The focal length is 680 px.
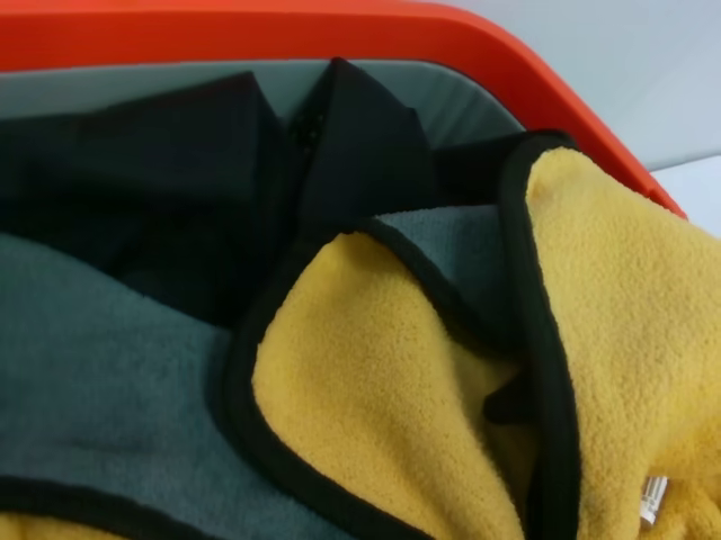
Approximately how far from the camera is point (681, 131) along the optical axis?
60.0 centimetres

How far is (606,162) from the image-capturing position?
0.300 meters

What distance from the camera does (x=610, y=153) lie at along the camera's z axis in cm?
29.7

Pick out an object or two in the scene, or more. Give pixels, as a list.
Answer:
- white tag (650,501)

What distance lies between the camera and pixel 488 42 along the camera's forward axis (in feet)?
1.016

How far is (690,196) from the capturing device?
0.667m
